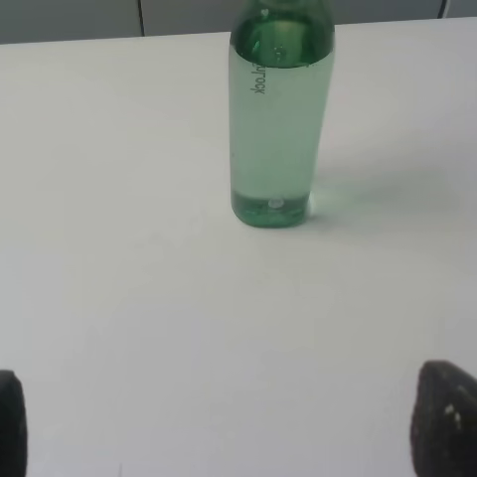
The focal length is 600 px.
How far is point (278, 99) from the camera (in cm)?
37.5
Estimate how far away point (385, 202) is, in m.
0.487
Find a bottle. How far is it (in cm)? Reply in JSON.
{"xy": [282, 39], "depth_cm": 34.7}
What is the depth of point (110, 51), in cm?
63.0
